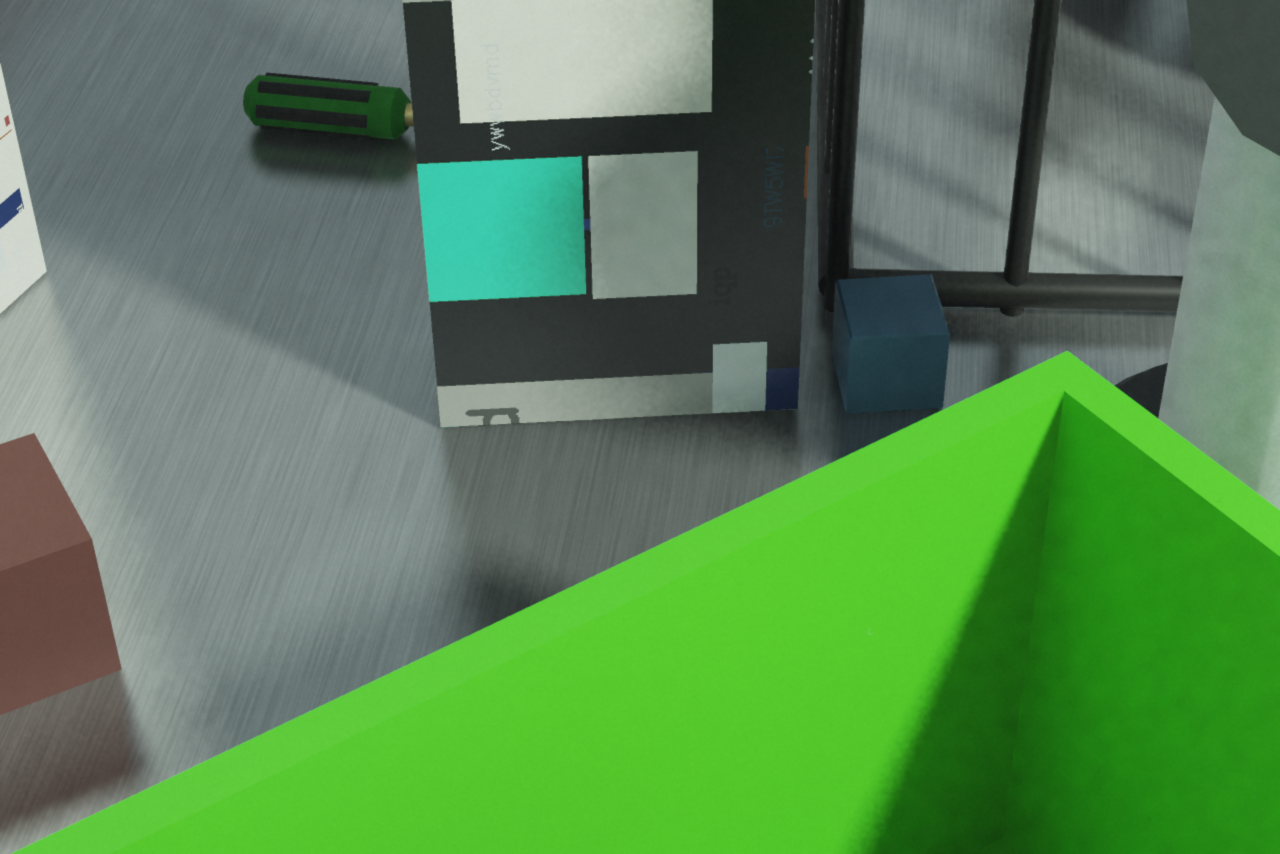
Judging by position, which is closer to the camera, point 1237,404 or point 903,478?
point 903,478

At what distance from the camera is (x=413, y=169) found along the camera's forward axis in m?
0.66

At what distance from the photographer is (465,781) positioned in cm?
35.2

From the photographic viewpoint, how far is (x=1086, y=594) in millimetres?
405

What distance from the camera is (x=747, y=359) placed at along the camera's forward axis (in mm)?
561

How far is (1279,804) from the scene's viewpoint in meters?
0.38

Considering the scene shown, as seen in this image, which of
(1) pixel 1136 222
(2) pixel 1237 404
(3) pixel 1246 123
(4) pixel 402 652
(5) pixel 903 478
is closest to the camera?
(5) pixel 903 478

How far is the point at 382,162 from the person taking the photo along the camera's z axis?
0.66 meters

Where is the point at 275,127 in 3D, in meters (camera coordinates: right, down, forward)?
(-0.106, -0.087, 0.668)

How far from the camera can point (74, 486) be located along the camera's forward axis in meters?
0.55

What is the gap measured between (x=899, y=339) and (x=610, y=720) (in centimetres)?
21.4

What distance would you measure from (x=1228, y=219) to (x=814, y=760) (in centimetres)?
13.4

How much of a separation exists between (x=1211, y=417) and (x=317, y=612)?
202 mm

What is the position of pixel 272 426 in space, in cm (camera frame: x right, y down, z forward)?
(-9.1, 0.0, 57.0)

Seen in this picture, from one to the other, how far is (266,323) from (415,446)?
66 mm

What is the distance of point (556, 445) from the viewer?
1.849ft

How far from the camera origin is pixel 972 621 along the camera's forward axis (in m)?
0.41

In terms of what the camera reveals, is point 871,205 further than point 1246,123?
Yes

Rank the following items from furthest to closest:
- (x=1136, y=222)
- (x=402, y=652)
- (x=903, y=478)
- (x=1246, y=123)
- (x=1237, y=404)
(x=1136, y=222), (x=402, y=652), (x=1237, y=404), (x=1246, y=123), (x=903, y=478)

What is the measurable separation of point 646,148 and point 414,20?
6.1cm

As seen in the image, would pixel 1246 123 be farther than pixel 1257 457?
No

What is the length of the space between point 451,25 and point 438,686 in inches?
7.93

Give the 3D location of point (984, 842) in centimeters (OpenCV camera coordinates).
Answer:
(6.9, 8.3, 46.1)
